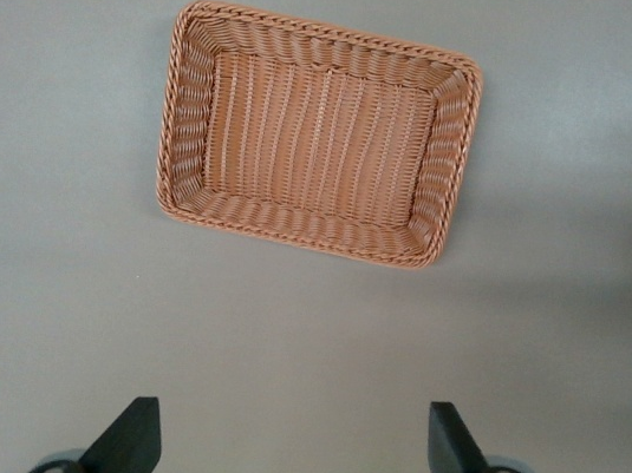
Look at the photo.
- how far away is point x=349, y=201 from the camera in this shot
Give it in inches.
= 23.3
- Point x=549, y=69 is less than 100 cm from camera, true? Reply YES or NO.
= YES.
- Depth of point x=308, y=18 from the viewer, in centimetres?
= 55.8
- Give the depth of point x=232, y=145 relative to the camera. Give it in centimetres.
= 58.7
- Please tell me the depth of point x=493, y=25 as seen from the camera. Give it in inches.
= 21.5
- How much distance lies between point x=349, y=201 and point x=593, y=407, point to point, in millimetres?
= 460
